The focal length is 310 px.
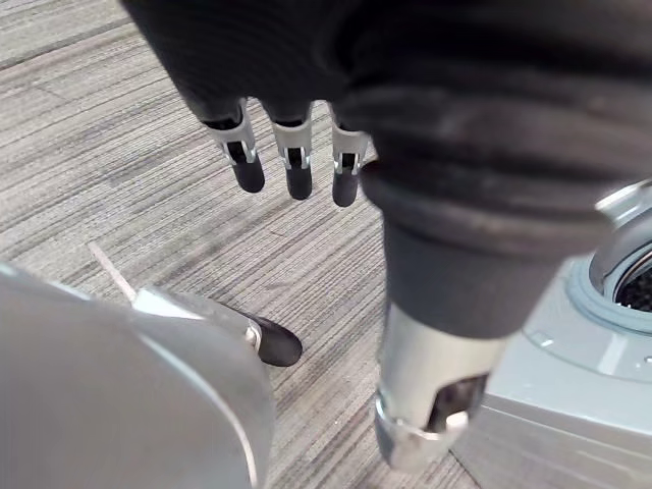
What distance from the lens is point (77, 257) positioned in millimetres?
486

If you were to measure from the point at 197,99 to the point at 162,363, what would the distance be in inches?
6.30

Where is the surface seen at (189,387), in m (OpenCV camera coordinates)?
(-0.087, 0.081, 0.186)

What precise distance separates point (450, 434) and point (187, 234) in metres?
0.553

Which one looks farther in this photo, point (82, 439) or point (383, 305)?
point (383, 305)

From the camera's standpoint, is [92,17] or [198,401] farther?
[92,17]

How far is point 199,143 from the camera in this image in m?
0.584

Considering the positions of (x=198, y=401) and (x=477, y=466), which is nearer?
(x=198, y=401)

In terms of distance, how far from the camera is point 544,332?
37.7 centimetres

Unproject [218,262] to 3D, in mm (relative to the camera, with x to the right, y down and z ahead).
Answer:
(-209, 17, 552)

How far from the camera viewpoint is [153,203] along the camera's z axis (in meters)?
0.537

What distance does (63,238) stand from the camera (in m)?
0.485

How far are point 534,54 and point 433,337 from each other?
4.7 centimetres

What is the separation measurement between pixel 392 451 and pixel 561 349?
34.5 cm

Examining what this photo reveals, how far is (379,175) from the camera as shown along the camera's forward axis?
0.173 ft

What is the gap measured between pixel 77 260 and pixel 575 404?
2.198 feet

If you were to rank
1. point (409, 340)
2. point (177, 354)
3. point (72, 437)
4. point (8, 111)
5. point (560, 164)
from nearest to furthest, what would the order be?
point (560, 164), point (409, 340), point (72, 437), point (177, 354), point (8, 111)

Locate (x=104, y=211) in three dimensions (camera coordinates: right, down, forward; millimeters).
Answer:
(-381, -69, 510)

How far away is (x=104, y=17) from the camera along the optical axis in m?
0.575

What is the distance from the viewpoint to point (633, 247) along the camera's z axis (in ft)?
1.388

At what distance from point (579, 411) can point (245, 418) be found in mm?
292

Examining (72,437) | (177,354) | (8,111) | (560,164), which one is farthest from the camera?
(8,111)

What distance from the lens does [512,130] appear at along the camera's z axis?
41mm
